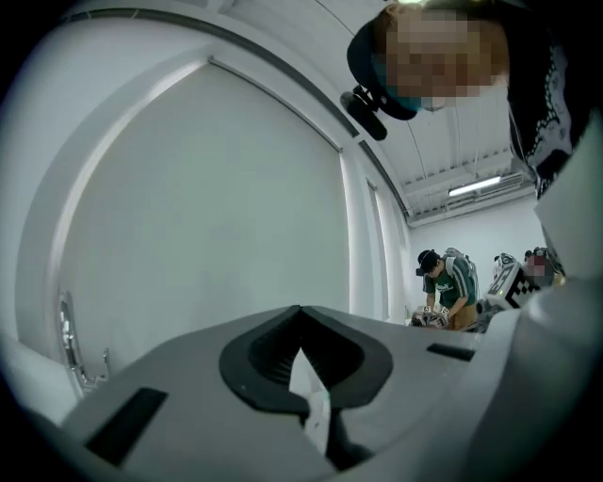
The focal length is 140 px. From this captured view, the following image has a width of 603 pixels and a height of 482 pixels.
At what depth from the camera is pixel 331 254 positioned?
939 mm

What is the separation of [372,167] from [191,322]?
7.432 ft

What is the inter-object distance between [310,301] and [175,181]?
82.5 centimetres

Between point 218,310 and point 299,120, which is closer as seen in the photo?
point 218,310

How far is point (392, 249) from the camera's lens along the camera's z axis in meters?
1.726

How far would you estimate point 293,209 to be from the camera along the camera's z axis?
2.550 ft

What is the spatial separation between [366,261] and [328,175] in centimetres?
76.9

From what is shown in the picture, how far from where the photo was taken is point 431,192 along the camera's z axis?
2.331 metres

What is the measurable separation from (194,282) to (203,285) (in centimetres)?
3.0

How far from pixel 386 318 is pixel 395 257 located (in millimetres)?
795

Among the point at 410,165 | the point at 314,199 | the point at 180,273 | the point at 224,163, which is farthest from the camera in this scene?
the point at 410,165

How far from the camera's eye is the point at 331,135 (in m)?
1.296

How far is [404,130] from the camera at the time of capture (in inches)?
51.41

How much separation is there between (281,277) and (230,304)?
25.2 cm

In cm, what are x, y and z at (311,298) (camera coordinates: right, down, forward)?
(5.5, 32.4, 74.8)

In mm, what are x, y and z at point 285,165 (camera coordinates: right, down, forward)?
(-99, -455, 798)

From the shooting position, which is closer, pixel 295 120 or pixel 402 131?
pixel 295 120

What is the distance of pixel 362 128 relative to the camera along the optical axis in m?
1.280

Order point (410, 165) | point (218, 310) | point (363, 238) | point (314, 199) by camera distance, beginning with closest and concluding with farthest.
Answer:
point (218, 310) < point (314, 199) < point (363, 238) < point (410, 165)

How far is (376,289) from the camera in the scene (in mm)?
973

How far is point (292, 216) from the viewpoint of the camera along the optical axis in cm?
76.5

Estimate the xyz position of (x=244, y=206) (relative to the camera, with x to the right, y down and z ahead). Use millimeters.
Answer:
(-245, -145, 580)

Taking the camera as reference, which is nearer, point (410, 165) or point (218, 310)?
point (218, 310)
